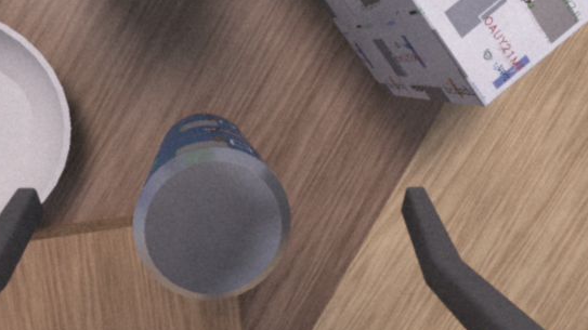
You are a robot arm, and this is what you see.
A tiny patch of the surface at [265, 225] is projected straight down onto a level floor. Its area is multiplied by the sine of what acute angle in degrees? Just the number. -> 90
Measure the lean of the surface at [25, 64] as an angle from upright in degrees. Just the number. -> 39
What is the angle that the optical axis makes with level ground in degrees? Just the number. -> 73
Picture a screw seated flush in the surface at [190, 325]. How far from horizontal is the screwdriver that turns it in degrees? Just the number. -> 90
